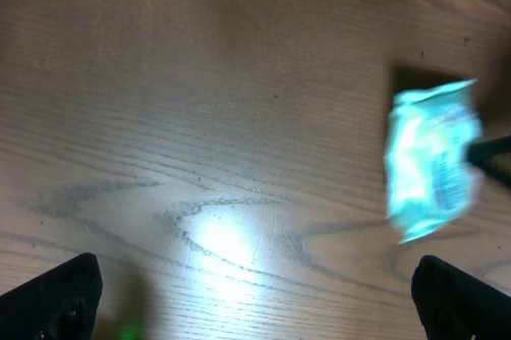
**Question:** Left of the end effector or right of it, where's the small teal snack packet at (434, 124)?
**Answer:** right

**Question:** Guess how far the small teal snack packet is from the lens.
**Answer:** about 27.9 centimeters

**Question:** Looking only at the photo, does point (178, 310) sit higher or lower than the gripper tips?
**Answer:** lower

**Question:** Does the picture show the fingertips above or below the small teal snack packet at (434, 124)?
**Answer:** below

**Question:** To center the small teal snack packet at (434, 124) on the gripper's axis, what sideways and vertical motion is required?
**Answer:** right: 15.2 centimeters and down: 2.6 centimeters

